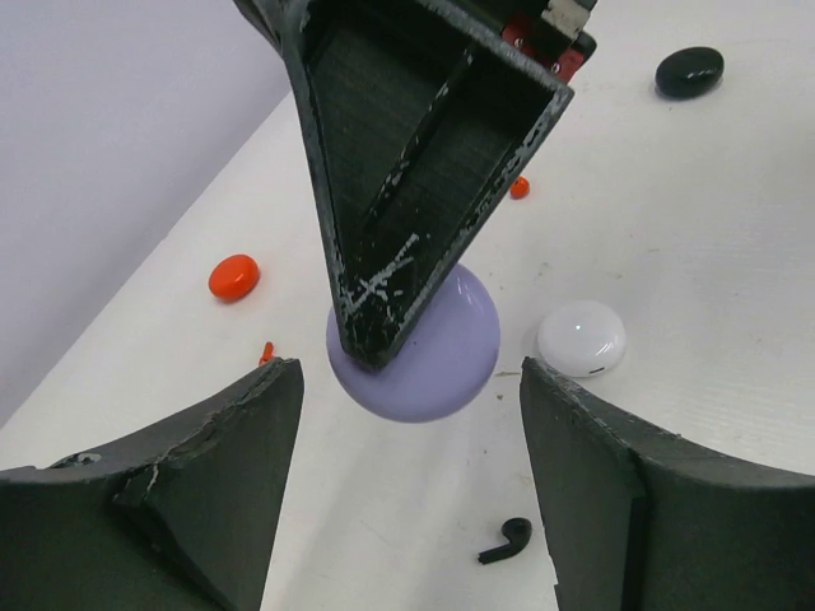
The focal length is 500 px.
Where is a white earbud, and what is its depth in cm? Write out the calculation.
Pixel: (581, 337)
Endpoints: (541, 349), (625, 328)
Size in the image = sqrt((625 - 541)**2 + (349 - 328)**2) = 87 px
Real size ~ 4.9 cm
Distance from the camera = focal length * real size / size in the image = 500 * 4.9 / 87 = 28.2 cm
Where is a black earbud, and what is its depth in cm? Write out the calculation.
Pixel: (516, 528)
Endpoints: (493, 562), (527, 519)
Size in the image = sqrt((527 - 493)**2 + (562 - 519)**2) = 55 px
Real size ~ 2.7 cm
Distance from the camera = focal length * real size / size in the image = 500 * 2.7 / 55 = 24.5 cm
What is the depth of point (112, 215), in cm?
56.1
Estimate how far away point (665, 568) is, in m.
0.06
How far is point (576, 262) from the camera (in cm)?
34.5
